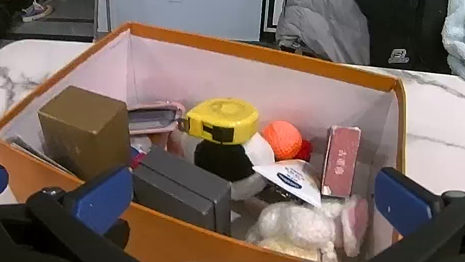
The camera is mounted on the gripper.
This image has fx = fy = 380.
In standard image coordinates, where y grows downward, which of the black-and-white plush at [230, 161] or the white fluffy toy at [306, 226] has the larger y value?

the white fluffy toy

Applying a synthetic depth-of-field filter focused right near the lens, which would lose less detail, the orange ball at [281, 137] or the white fluffy toy at [306, 226]?

the white fluffy toy

